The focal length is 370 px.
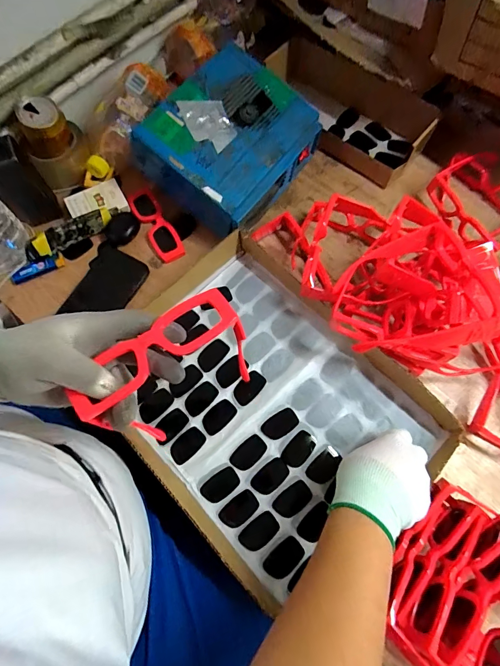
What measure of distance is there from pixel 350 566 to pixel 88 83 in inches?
30.94

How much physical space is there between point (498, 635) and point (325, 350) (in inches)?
13.85

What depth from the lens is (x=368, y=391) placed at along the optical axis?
0.503 meters

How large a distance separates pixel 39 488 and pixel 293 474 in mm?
288

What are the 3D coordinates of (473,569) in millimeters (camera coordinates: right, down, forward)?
(230, 244, 375)

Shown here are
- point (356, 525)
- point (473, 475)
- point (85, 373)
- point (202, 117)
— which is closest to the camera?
point (85, 373)

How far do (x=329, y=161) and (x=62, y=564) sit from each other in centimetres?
69.3

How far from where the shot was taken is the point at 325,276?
49.7cm

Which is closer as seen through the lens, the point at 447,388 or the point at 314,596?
the point at 314,596

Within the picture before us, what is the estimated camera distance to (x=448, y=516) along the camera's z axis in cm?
43.2

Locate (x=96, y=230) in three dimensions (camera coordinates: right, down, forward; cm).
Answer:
(-24.8, -16.6, 60.7)

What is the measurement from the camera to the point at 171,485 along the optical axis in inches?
18.50

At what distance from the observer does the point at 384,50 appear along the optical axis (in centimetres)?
63.3

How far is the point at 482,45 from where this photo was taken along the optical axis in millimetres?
488

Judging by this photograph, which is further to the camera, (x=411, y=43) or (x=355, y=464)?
(x=411, y=43)

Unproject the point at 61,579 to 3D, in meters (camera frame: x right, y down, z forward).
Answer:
(-0.139, 0.183, 0.275)

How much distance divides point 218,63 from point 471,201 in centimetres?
45.9

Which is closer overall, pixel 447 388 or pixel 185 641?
pixel 185 641

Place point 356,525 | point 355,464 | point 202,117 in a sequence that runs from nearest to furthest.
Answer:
point 356,525
point 355,464
point 202,117

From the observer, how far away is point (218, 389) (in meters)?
0.514

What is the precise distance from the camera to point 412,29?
59.8 cm

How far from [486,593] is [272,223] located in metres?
0.531

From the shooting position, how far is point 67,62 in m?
0.576
